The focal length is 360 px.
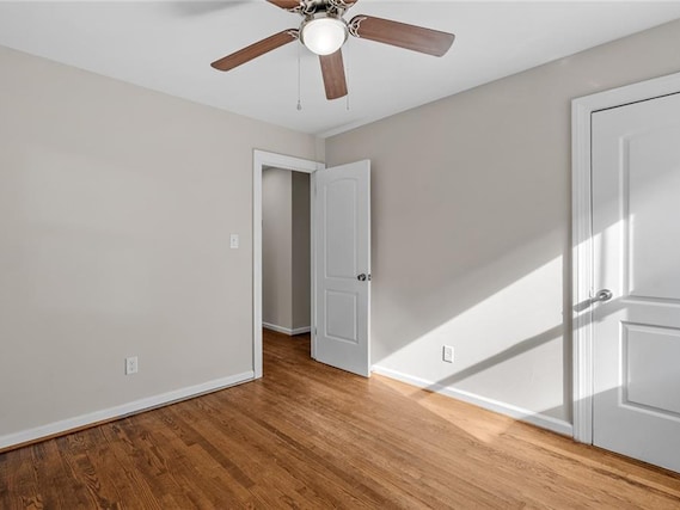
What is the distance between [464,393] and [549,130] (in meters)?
2.01

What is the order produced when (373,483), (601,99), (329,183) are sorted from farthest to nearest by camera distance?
(329,183), (601,99), (373,483)

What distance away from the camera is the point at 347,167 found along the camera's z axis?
11.7 feet

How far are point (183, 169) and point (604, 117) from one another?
2948mm

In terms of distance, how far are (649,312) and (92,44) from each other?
143 inches

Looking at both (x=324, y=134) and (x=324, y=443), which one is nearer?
(x=324, y=443)

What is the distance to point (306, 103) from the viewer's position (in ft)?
10.1

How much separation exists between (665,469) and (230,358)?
9.86 feet

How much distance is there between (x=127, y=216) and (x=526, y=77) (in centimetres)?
302

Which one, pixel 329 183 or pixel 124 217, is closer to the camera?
pixel 124 217

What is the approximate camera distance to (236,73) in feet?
8.30

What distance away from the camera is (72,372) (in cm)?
237

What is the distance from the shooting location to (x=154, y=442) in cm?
225

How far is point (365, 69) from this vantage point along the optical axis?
2531 millimetres

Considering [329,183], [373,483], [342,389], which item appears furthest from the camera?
[329,183]

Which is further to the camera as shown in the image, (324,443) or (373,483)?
(324,443)

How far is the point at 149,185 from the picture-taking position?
108 inches

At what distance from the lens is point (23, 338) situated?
2.19 metres

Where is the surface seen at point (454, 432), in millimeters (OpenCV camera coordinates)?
(753, 1177, 2435)

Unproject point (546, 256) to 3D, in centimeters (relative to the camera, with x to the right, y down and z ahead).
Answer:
(138, 1, 249)

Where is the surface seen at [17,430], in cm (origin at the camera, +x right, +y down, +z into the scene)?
(-200, 109, 216)

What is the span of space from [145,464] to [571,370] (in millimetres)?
2656

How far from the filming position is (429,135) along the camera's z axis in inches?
123
